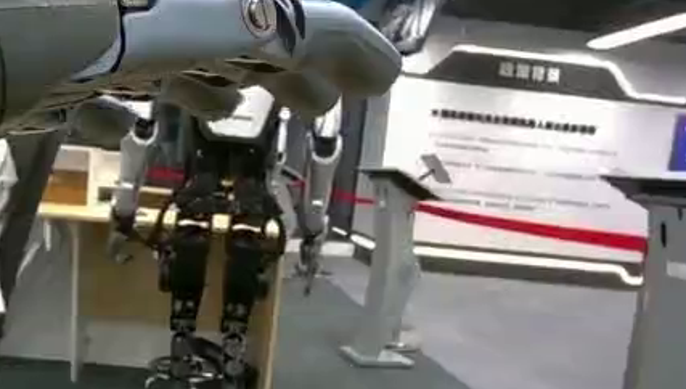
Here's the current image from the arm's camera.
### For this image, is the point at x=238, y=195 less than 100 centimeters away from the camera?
nope

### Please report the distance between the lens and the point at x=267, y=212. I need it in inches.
approx. 85.5 inches

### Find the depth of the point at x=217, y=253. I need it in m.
approx. 2.266 meters

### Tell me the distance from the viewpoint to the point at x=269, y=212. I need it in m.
approx. 2.176 meters

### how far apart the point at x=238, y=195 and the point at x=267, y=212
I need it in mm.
approx. 105 millimeters

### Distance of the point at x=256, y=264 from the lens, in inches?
approx. 87.0 inches

